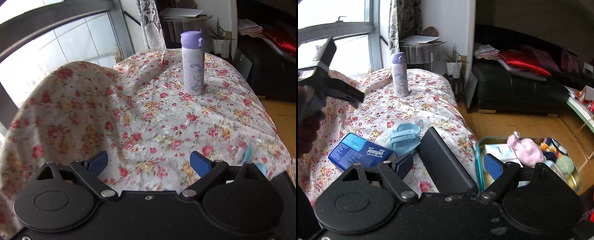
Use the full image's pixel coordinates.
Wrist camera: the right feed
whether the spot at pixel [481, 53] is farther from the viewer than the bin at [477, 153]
Yep.
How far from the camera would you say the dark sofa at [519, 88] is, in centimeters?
96.7 cm.
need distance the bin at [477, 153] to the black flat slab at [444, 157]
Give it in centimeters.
9.6 cm.
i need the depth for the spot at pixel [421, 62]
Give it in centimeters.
90.5 cm.
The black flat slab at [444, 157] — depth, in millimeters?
248 mm.
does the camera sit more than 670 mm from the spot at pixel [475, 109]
Yep.
